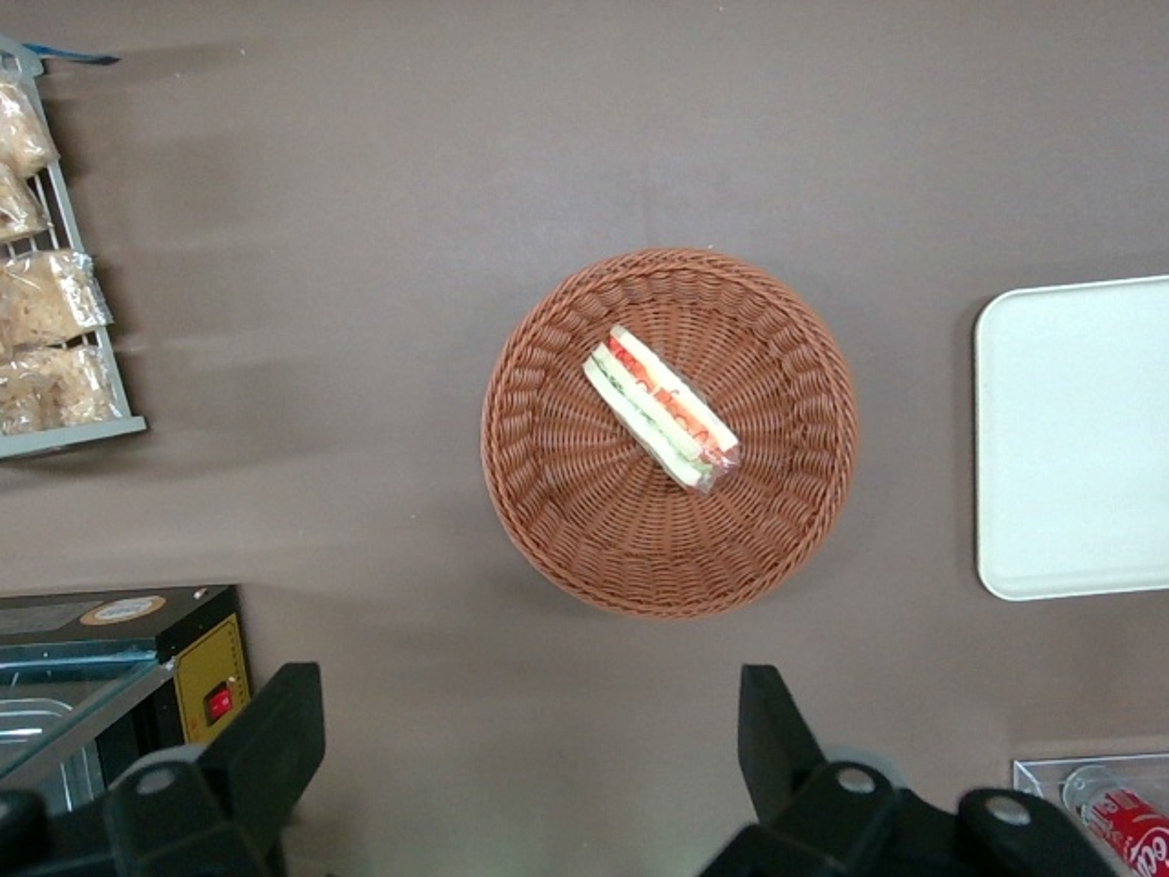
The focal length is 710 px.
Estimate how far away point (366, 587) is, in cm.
63.7
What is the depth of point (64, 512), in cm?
63.5
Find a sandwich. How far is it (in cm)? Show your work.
Position in the image: (660, 410)
Opposite edges: (633, 434), (687, 384)
Size in pixels = sqrt((687 - 633)^2 + (434 - 384)^2) = 74 px
Real size: about 5.2 cm
Depth = focal length * real size / size in pixels = 710 * 5.2 / 74 = 49.9 cm
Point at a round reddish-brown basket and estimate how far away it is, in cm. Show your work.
Position in the image: (532, 494)
Opposite edges: (481, 433), (855, 433)
Size in pixels = 855 - 481 = 374 px
Real size: about 29.0 cm
Depth = focal length * real size / size in pixels = 710 * 29.0 / 374 = 55.1 cm
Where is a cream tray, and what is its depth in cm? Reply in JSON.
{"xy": [1080, 441], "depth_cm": 59.3}
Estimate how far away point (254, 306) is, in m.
0.60
